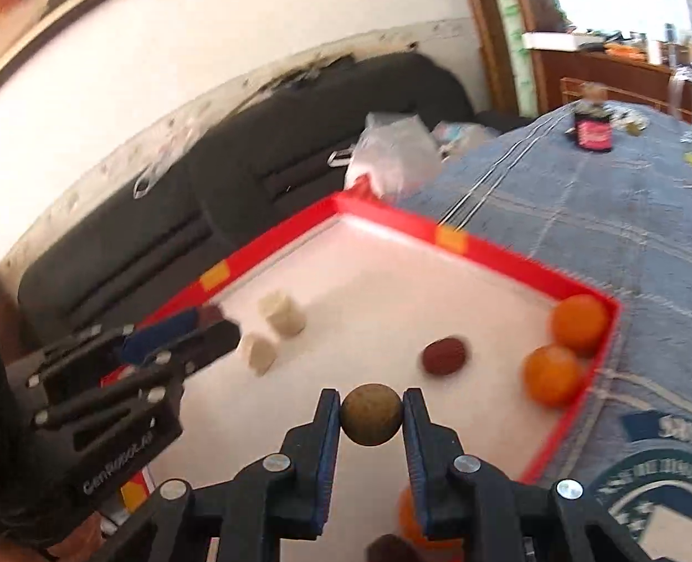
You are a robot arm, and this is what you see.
(1) Checking: how far is the point at 436,199 from my camera right now? Tell me briefly.
Solution: Roughly 32.1 cm.
(2) Checking: how far is the point at 625,378 from my camera right now? Tell me briefly.
Solution: Roughly 13.2 cm.
(3) Checking: how far is the point at 230,440 from my camera right now? Tell me briefly.
Solution: Roughly 17.1 cm.
(4) Checking: how far is the point at 359,297 from my camera right now? Tell me briefly.
Solution: Roughly 23.6 cm.
(5) Checking: how far is the point at 150,60 from my camera right now? Tell me briefly.
Solution: Roughly 85.9 cm.
(6) Checking: how far is the point at 434,80 from my camera right now? Tell me briefly.
Solution: Roughly 108.2 cm.
(7) What's the depth of the point at 513,385 in this frame? Tell me briefly.
Solution: Roughly 15.3 cm.
